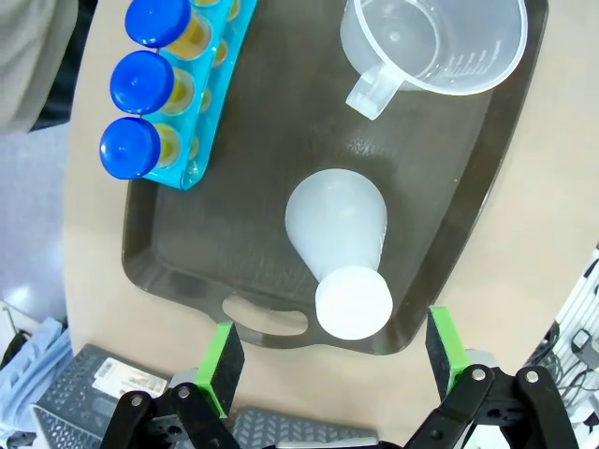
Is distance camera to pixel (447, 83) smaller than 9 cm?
Nope

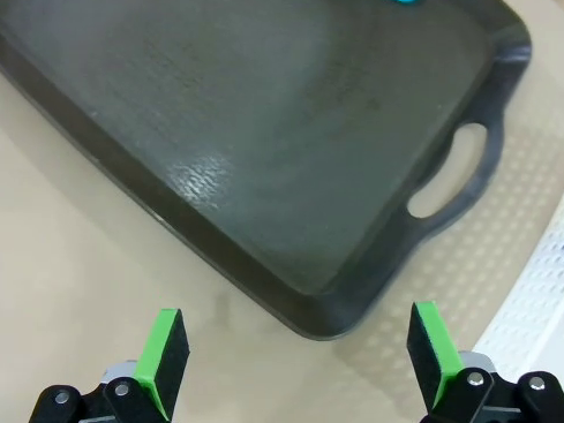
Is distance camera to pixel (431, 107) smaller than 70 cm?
Yep

